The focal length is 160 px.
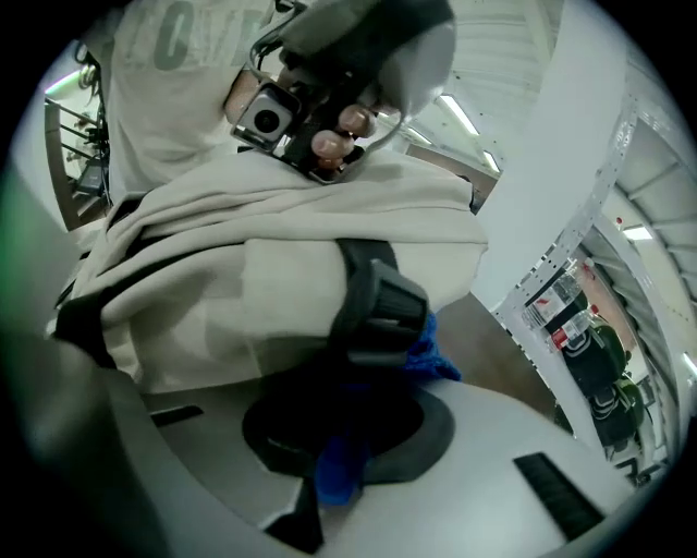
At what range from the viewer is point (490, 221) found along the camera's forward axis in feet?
1.195

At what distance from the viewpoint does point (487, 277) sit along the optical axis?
1.322 ft

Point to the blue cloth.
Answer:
[435, 350]

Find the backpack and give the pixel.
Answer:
(261, 273)

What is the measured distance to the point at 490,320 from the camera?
300 mm

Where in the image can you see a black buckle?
(382, 311)

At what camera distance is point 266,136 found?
0.087 metres

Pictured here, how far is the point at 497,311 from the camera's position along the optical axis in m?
0.401
